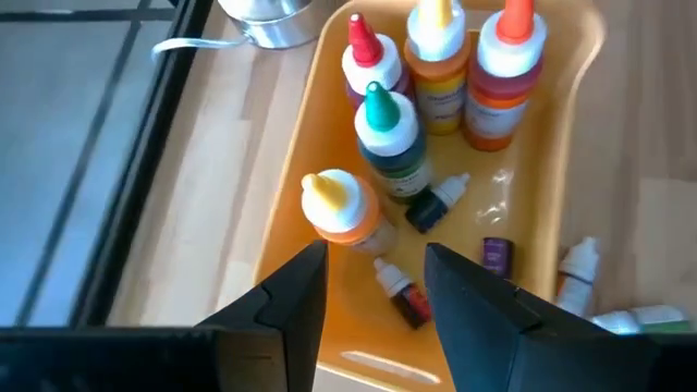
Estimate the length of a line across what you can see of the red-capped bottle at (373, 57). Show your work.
Real size: about 2.8 cm
Edge pixels: (342, 63), (398, 54)
Apparent size = sqrt((398 - 342)^2 + (63 - 54)^2) = 57 px
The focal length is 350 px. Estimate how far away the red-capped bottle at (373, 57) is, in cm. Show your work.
Distance from the camera = focal length * real size / apparent size = 350 * 2.8 / 57 = 17.2 cm
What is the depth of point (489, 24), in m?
0.159
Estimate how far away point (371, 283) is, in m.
0.239
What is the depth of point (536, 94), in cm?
22.7
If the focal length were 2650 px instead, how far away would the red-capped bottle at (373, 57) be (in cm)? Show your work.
Distance from the camera = focal length * real size / apparent size = 2650 * 2.8 / 57 = 130.2 cm
